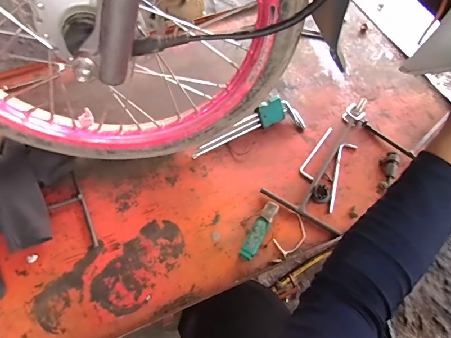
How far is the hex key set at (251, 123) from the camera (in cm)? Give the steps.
Edge pixels: (192, 155), (305, 125)
True size parallel to the image plane ≈ 22.0 cm
Apparent size = sqrt((305 - 192)^2 + (155 - 125)^2) = 117 px
Focal length ≈ 330 px
Distance = focal length * true size / apparent size = 330 * 22.0 / 117 = 62.1 cm
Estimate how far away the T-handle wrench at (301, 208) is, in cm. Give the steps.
Edge pixels: (362, 98), (334, 235)
True size parallel to the image plane ≈ 25.9 cm
Apparent size = sqrt((362 - 334)^2 + (235 - 98)^2) = 140 px
Distance = focal length * true size / apparent size = 330 * 25.9 / 140 = 61.0 cm
